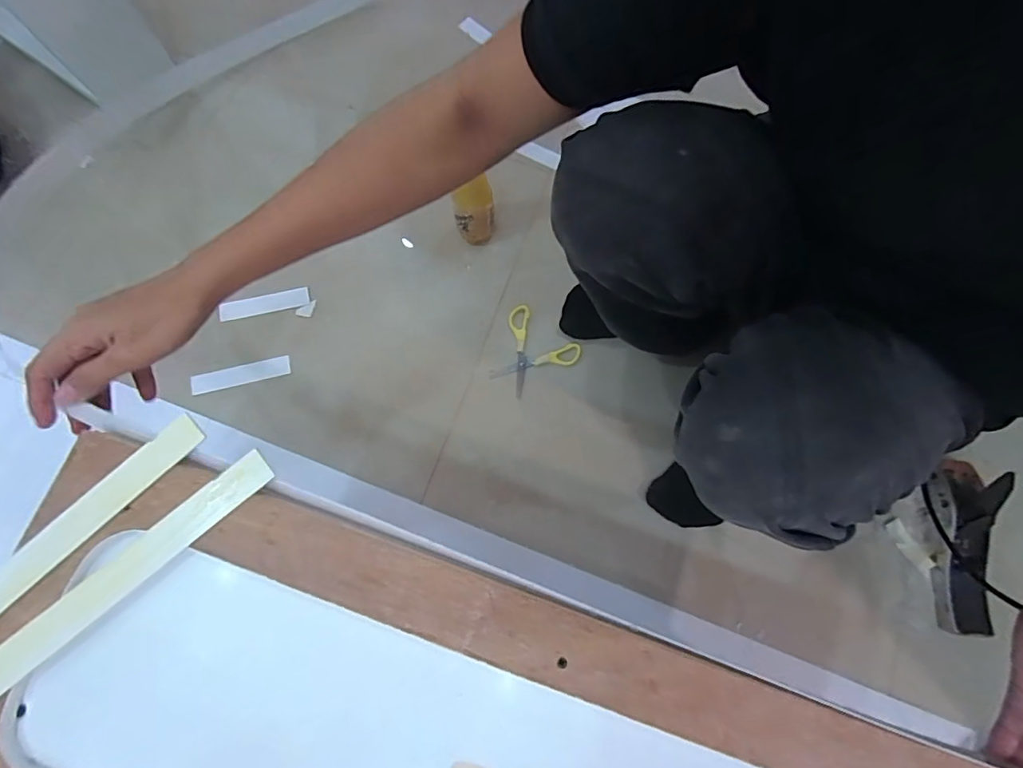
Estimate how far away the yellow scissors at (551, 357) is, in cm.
65.0
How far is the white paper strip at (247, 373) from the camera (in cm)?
63.7
